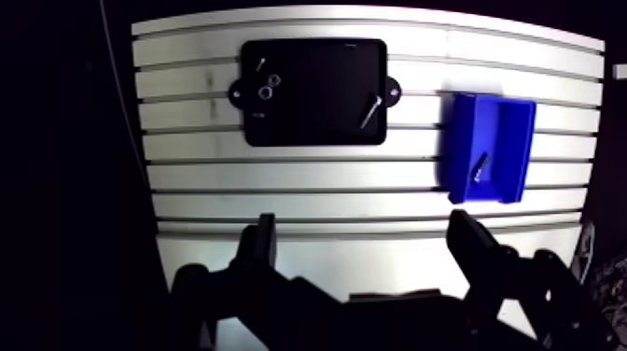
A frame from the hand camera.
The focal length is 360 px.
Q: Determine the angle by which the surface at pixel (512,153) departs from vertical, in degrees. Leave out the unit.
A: 3
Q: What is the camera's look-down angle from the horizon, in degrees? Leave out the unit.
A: 71
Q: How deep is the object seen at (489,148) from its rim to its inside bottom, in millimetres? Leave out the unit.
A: 71
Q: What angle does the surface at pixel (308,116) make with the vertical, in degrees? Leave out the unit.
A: 88
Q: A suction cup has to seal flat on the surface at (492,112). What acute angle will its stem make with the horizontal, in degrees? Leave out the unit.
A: 88
